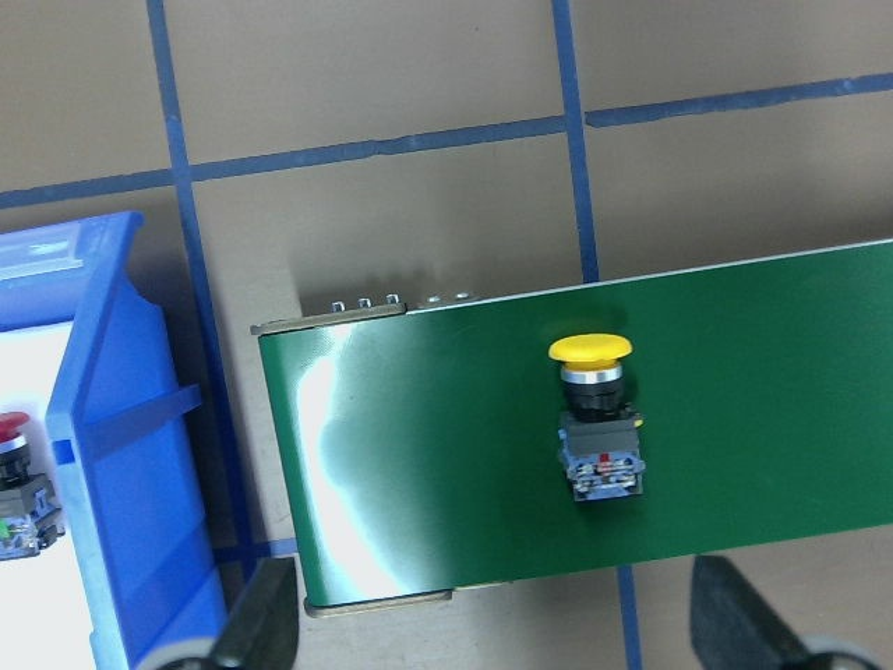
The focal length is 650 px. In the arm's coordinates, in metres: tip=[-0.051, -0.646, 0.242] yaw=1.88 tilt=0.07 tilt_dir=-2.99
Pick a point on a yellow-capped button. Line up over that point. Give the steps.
Yellow-capped button: pixel (596, 349)
Going straight down, the gripper lands at: (473, 431)
Gap right in the image ≈ 0.062 m
Gap up in the image ≈ 0.042 m
Image right, in the arm's axes = (cos(yaw), sin(yaw)) = (cos(1.88), sin(1.88)) = (-0.304, 0.953)
Image up, in the arm's axes = (-sin(yaw), cos(yaw)) = (-0.953, -0.304)
Move = gap right · image right + gap up · image up = 0.062 · (-0.304, 0.953) + 0.042 · (-0.953, -0.304) = (-0.059, 0.046) m
Goal = tip + move = (-0.051, -0.646) + (-0.059, 0.046) = (-0.110, -0.600) m
Distance to move = √((-0.059)² + 0.046²) = 0.075 m
Lined up before moving (within 0.02 m)? 0.075 ≥ 0.02, so no
